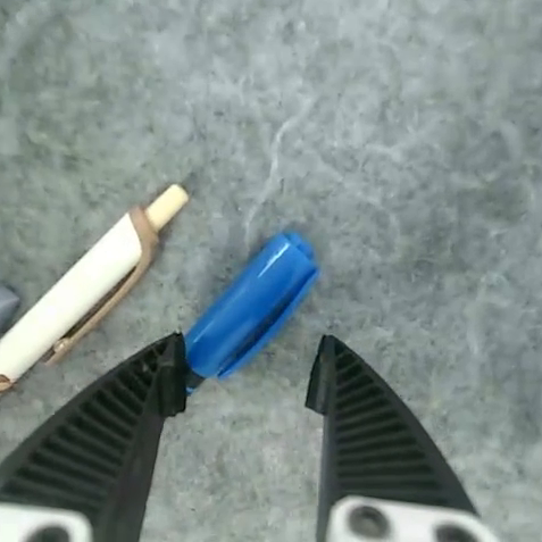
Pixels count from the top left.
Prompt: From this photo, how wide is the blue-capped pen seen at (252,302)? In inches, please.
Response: Somewhere near 0.6 in.

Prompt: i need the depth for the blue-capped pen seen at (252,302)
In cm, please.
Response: Approximately 12.2 cm.

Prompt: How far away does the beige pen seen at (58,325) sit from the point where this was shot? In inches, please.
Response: Close to 5.2 in.

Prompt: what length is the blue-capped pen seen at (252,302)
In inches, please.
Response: I'd say 1.7 in.

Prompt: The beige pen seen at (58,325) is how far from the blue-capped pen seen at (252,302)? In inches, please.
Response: Somewhere around 2.0 in.

